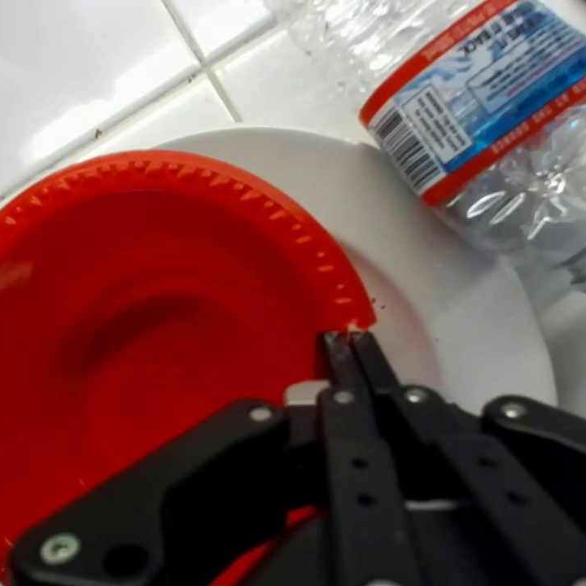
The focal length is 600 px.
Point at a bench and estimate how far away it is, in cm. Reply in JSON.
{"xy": [26, 74], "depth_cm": 26.6}
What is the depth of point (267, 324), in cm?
21.6
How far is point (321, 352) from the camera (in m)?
0.159
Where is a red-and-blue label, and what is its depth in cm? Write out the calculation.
Pixel: (486, 98)
Opposite edges: (444, 31), (525, 140)
Span in the image = √((525 − 444)² + (140 − 31)²) = 136 px
Real span ≈ 4.0 cm
Depth = focal length × real span / span in the image = 600 × 4.0 / 136 = 17.6 cm
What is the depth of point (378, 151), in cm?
21.4
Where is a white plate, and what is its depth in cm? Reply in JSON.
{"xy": [490, 334], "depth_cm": 20.6}
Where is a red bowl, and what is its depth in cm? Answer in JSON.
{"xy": [140, 342], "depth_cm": 22.9}
